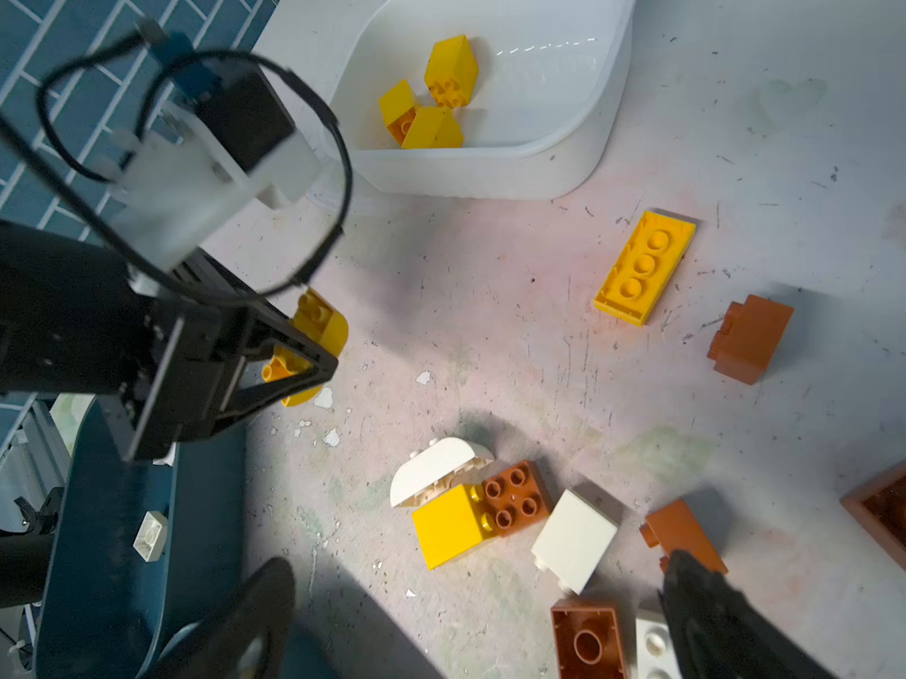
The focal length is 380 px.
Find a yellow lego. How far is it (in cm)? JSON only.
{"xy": [637, 279], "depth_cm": 23.7}
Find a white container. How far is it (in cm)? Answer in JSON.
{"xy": [550, 48], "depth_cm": 32.5}
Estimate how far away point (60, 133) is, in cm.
51.7
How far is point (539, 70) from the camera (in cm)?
32.6
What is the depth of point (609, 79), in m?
0.225
